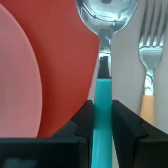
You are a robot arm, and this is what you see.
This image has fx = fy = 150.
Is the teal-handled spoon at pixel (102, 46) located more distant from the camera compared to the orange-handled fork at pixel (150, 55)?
Nope
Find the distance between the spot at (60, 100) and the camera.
Roughly 16.5 cm
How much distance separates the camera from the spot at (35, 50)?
Roughly 16.8 cm
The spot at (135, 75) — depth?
Roughly 14.8 cm
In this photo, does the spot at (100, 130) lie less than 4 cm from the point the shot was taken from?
Nope
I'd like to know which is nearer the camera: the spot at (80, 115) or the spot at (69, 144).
The spot at (69, 144)
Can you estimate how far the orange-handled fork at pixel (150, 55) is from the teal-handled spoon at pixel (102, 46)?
Roughly 6.5 cm
